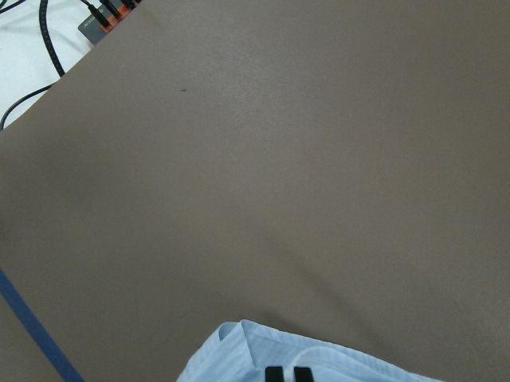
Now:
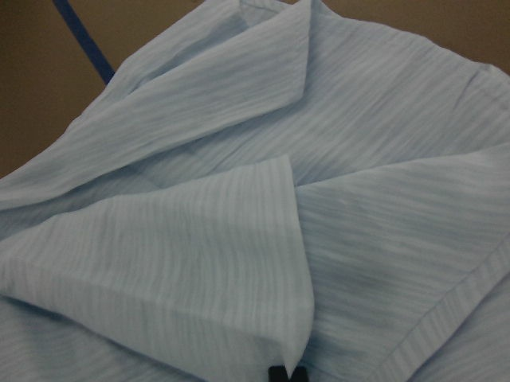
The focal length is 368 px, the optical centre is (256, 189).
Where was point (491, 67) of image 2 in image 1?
out of view
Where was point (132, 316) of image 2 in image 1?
out of view
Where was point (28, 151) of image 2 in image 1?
out of view
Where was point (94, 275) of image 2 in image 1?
out of view
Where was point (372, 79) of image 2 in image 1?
out of view
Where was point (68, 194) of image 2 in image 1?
out of view
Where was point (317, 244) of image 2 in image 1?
out of view
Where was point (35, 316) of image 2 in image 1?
out of view
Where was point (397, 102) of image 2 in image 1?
out of view
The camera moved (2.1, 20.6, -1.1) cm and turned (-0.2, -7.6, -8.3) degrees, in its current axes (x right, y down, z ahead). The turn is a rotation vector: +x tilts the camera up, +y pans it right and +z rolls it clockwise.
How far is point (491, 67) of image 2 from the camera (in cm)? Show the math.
Same point in image 1: out of view, so can't triangulate
Estimated depth ≈ 19.7 cm
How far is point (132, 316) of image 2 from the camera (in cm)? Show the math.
Same point in image 1: out of view, so can't triangulate
Estimated depth ≈ 18.3 cm
